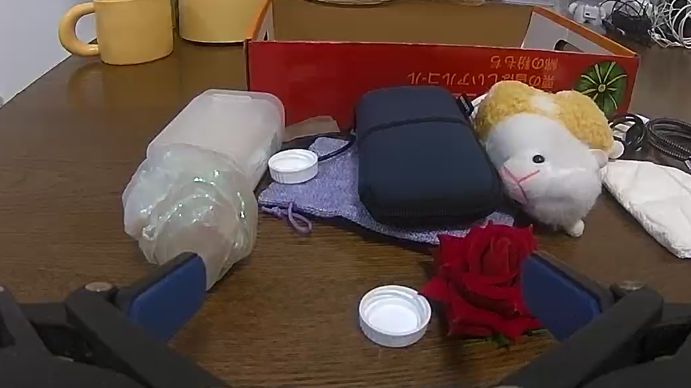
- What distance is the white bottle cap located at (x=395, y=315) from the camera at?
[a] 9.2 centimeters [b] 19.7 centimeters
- [b]
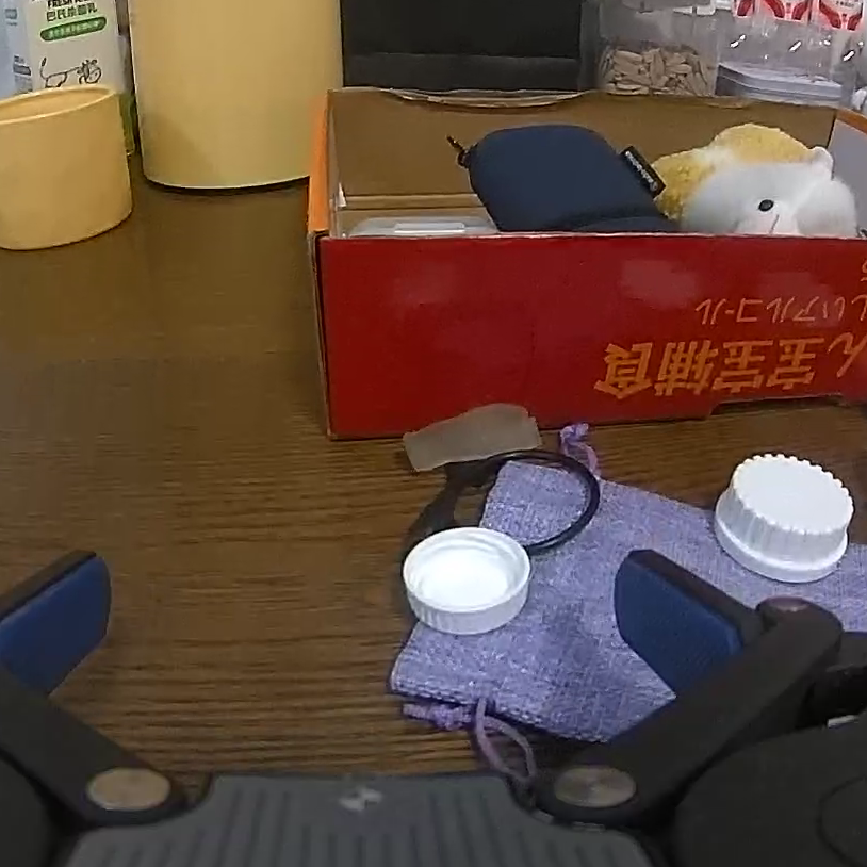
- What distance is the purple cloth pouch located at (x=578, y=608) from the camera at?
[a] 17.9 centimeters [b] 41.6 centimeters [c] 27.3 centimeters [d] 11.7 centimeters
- [a]
